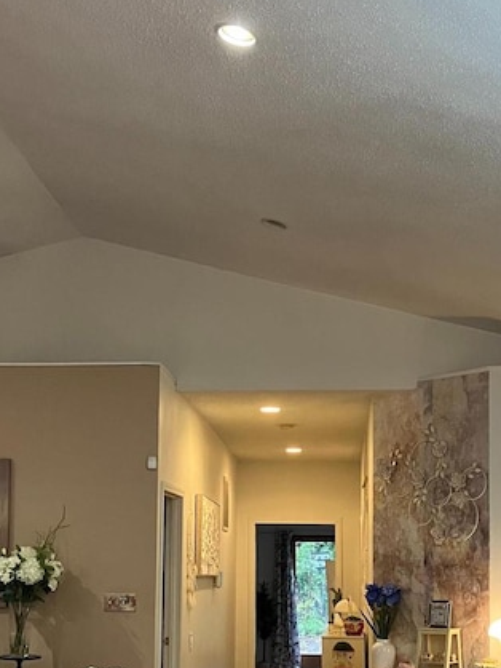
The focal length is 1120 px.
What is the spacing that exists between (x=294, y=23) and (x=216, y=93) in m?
0.90

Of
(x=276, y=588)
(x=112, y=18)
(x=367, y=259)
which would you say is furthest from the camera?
(x=276, y=588)

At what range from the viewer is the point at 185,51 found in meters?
4.75

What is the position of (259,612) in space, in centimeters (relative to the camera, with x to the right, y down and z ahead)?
(13, 391, 1542)

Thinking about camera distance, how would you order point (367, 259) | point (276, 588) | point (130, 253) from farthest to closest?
point (276, 588), point (130, 253), point (367, 259)

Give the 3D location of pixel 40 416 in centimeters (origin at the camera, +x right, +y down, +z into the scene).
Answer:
(-143, 56, 757)

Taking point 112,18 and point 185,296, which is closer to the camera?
point 112,18

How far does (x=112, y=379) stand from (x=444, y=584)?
105 inches

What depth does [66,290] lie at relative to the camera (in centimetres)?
828

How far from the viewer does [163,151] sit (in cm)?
603

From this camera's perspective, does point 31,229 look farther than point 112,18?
Yes

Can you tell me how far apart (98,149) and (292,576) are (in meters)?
10.3

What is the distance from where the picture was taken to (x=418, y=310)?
810 cm

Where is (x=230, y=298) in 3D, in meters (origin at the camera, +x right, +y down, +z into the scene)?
(-0.15, -0.26, 8.33)

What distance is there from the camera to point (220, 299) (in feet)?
27.3

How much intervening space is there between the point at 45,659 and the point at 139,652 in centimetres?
62

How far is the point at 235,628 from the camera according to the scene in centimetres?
1300

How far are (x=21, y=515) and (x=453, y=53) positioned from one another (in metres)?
4.57

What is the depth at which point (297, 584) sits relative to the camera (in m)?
15.5

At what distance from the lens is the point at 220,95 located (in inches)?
200

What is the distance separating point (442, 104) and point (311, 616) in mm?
12050

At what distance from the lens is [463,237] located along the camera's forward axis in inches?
241

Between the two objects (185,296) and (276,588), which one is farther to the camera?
(276,588)
